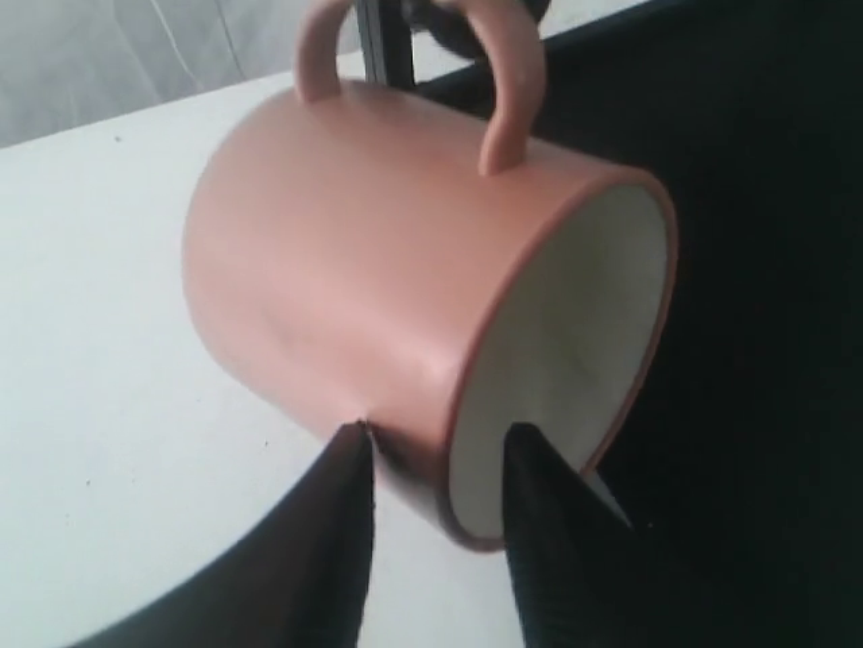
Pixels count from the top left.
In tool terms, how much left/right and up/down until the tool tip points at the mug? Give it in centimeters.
Left: 0 centimetres, up: 4 centimetres
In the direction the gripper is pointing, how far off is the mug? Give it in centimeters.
1 centimetre
